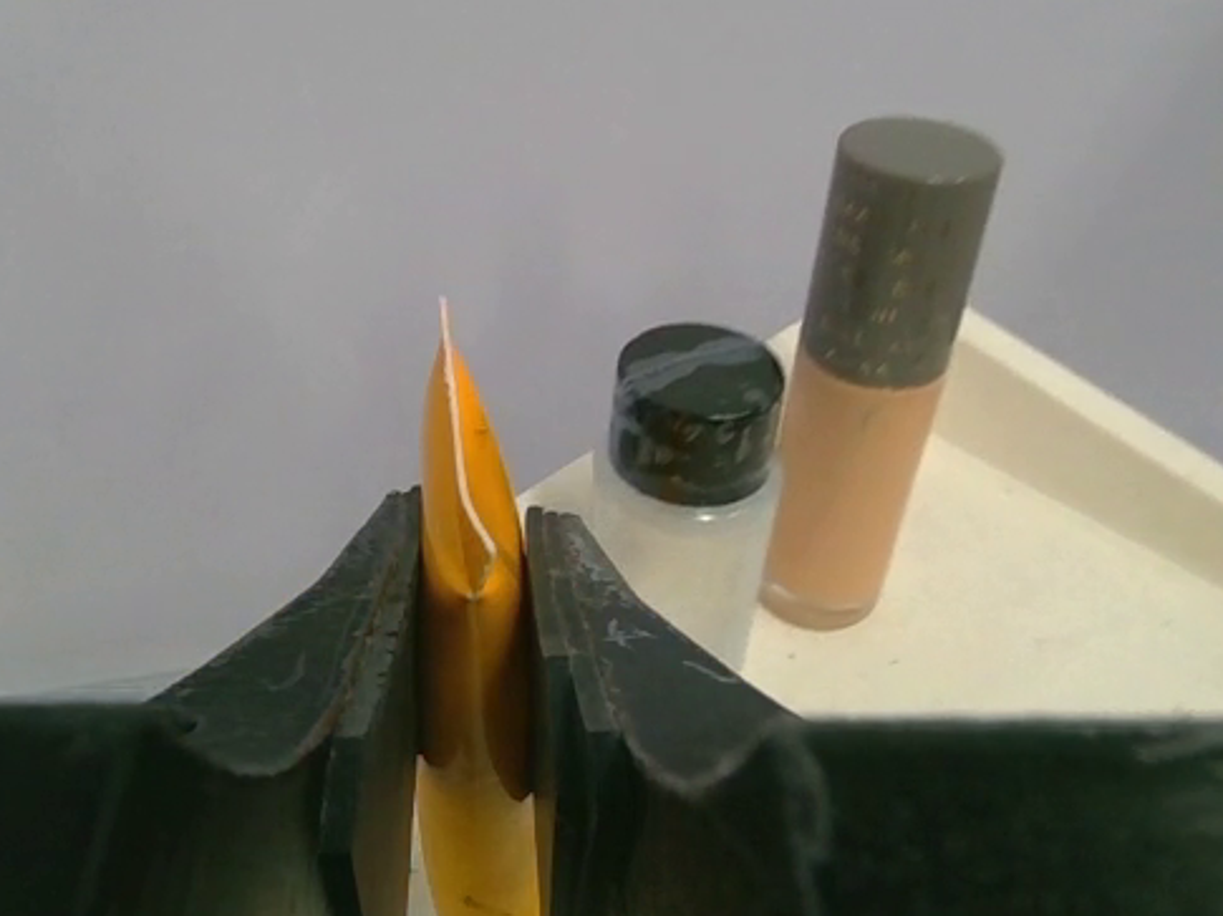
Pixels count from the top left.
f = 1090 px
Determine whether the dark-capped beige tube at (919, 170) is narrower than 0.06 meters. (yes/no)
=> yes
Distance, the orange tube at (472, 637) to the dark-capped beige tube at (919, 170), in m?
=> about 0.131 meters
Which lies at a shorter distance from the camera: the dark-capped beige tube at (919, 170) or the orange tube at (472, 637)?
=> the orange tube
